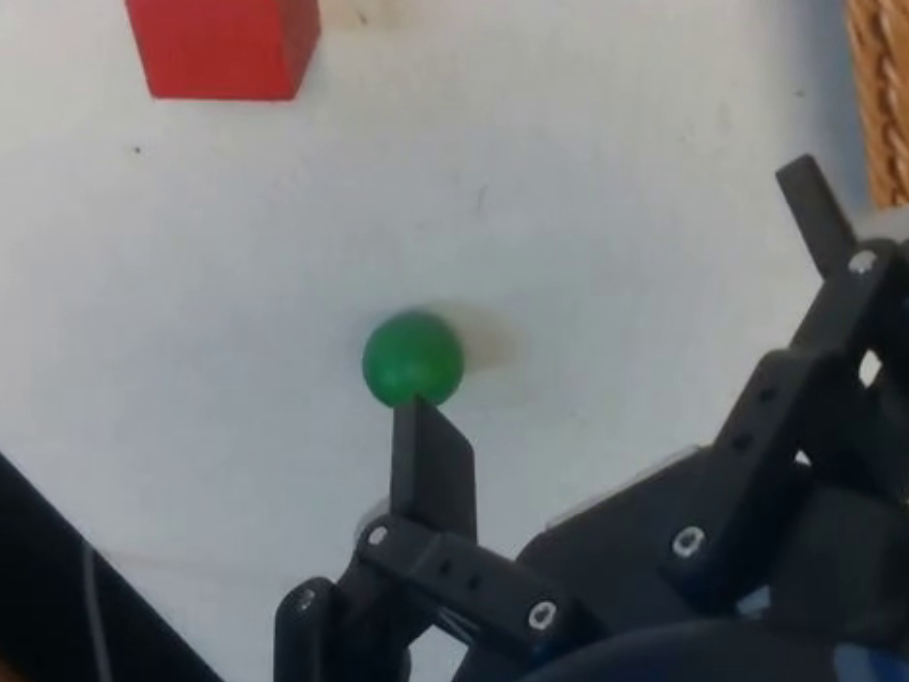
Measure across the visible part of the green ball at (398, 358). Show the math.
Physical size ≈ 4.5 cm
Opposite edges: (361, 360), (465, 355)
Size in pixels = √((465 - 361)² + (360 - 355)²) = 104 px
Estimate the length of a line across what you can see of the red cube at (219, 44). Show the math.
Physical size ≈ 6.1 cm
Opposite edges: (136, 44), (316, 44)
Size in pixels = 316 - 136 = 180 px
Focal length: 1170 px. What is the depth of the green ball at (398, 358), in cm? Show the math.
Distance from the camera = focal length · physical size / size in pixels = 1170 · 4.5 / 104 = 50.6 cm
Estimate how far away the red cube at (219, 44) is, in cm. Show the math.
Distance from the camera = focal length · physical size / size in pixels = 1170 · 6.1 / 180 = 39.6 cm
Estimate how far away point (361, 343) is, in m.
0.539
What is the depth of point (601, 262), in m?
0.489
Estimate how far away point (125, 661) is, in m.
0.801
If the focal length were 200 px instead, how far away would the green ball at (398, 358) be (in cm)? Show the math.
Distance from the camera = focal length · physical size / size in pixels = 200 · 4.5 / 104 = 8.7 cm
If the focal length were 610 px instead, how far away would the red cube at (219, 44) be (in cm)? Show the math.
Distance from the camera = focal length · physical size / size in pixels = 610 · 6.1 / 180 = 20.7 cm
